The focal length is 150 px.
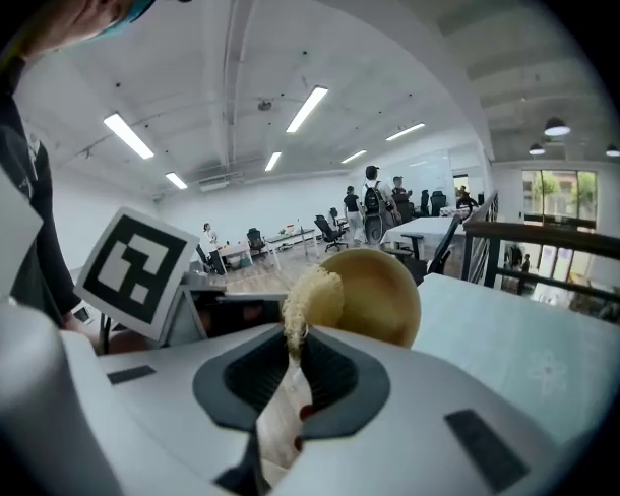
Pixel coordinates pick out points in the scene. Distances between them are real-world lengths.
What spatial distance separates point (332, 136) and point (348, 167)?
5.334ft

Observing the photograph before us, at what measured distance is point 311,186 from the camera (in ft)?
18.510

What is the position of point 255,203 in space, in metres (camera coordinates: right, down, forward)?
(-1.857, -1.534, 4.979)

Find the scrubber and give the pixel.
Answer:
(307,298)

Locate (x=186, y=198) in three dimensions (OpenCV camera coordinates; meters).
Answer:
(-4.089, -1.684, 4.099)

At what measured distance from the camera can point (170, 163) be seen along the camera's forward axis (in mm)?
2822

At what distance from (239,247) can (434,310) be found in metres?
4.706

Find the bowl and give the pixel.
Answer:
[379, 294]

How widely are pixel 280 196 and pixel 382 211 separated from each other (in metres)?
4.041

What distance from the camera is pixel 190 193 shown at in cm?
414.1

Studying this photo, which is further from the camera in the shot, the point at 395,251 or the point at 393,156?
the point at 393,156

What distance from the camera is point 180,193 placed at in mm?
4000

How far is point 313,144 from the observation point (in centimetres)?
463.4

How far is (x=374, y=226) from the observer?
2.239m

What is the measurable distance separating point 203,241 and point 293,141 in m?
4.297

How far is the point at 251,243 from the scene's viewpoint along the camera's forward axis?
16.274 ft

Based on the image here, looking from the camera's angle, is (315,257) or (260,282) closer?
(260,282)

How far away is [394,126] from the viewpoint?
3859 mm

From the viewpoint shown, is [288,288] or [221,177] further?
[221,177]
